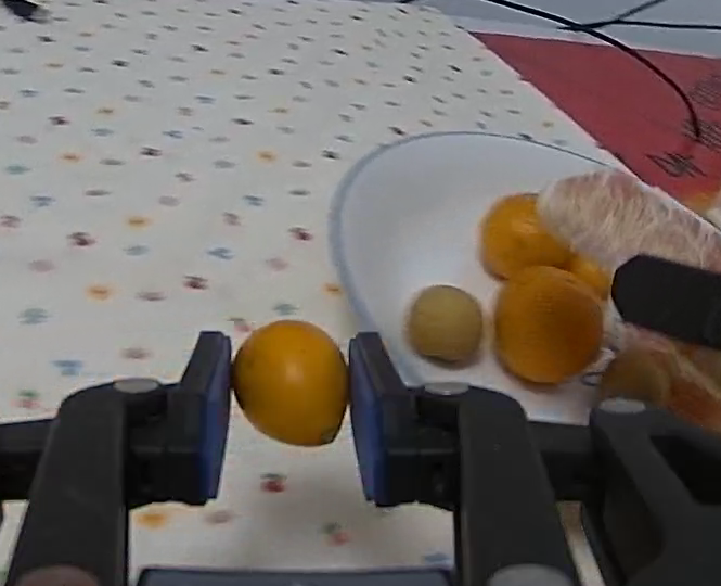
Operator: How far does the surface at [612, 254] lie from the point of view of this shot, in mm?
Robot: 196 millimetres
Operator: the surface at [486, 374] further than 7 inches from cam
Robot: yes
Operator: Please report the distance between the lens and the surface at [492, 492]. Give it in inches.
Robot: 3.3 inches
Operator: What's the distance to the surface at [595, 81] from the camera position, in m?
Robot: 0.597 metres
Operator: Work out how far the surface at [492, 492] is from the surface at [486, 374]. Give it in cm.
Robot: 20.6 centimetres
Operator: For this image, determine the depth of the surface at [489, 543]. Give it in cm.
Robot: 7.3 centimetres
